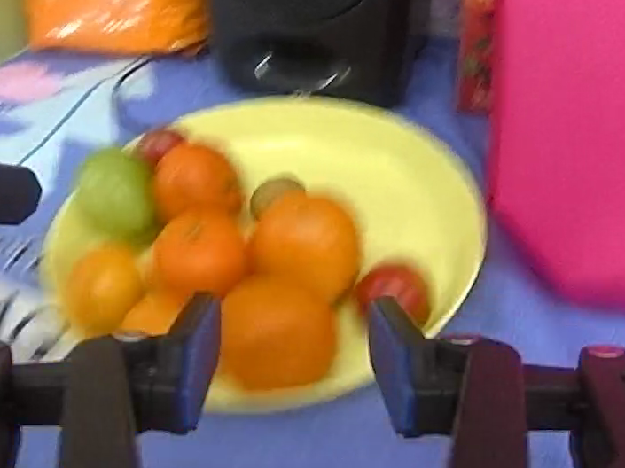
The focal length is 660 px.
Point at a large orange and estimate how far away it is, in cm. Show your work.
Position in the image: (276, 330)
Endpoints: (277, 276), (277, 388)
Apparent span = 388 − 276 = 112 px
Actual span ≈ 3.7 cm
Depth = focal length × actual span ÷ apparent span = 660 × 3.7 ÷ 112 = 21.8 cm
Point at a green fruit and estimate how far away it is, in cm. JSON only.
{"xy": [113, 182], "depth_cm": 27.7}
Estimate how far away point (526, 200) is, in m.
0.219
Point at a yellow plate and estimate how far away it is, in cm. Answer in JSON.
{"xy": [418, 206], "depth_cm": 28.6}
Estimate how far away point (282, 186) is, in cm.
28.4
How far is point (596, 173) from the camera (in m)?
0.217
